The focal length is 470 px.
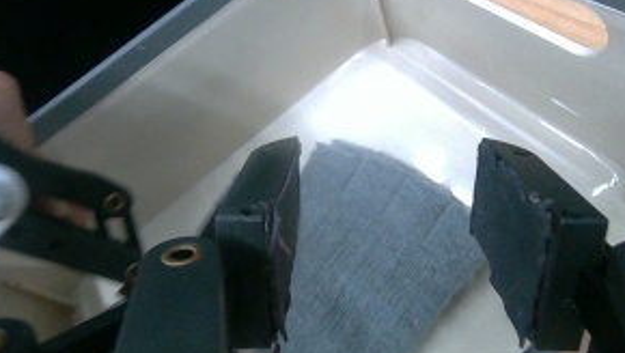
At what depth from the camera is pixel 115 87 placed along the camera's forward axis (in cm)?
20.8

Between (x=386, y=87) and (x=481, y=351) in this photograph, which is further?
(x=386, y=87)

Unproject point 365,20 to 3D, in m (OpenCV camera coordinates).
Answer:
(0.030, -0.088, 0.259)

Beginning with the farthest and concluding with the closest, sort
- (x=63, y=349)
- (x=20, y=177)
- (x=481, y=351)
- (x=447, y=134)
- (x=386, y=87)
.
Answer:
(x=386, y=87) → (x=447, y=134) → (x=481, y=351) → (x=20, y=177) → (x=63, y=349)

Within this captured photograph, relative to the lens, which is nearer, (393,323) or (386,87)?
(393,323)

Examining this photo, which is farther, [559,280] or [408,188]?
[408,188]

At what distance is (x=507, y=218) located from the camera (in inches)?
3.41

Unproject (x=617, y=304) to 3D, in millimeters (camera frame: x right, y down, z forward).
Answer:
(42, 18, 62)

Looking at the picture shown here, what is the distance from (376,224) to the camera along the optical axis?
0.679ft

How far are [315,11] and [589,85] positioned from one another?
135mm

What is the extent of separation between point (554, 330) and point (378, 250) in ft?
0.41

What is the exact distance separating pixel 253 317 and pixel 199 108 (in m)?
0.17

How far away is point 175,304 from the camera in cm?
6.3

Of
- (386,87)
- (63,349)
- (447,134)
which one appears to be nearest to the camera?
(63,349)

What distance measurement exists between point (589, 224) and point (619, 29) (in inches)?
4.44

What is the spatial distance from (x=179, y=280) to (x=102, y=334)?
0.01 metres

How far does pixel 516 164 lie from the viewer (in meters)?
0.09

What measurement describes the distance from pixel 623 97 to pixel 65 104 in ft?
0.73

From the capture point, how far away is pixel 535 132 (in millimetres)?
213

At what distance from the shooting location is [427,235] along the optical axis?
19.8 cm

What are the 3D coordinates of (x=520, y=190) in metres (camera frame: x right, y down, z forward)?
(0.037, 0.002, 0.080)

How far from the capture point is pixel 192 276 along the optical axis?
0.224 feet

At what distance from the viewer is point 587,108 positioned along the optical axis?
0.606 ft
